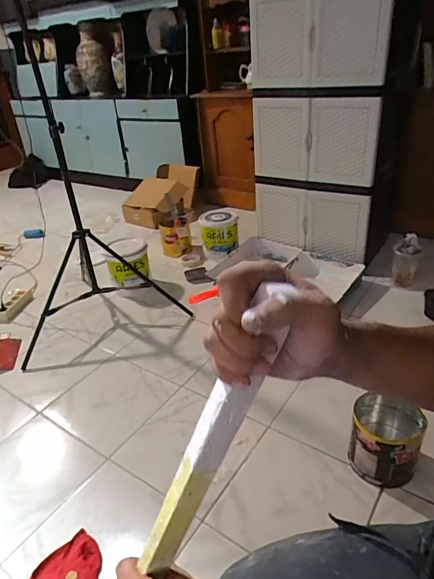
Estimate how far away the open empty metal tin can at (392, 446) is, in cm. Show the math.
Opposite edges: (395, 399), (371, 485)
Physical span ~ 20.1 cm
Span in pixels = sqrt((395 - 371)**2 + (485 - 399)**2) = 89 px
Focal length ~ 410 px
Distance from the camera = focal length * physical span / span in pixels = 410 * 20.1 / 89 = 92.6 cm
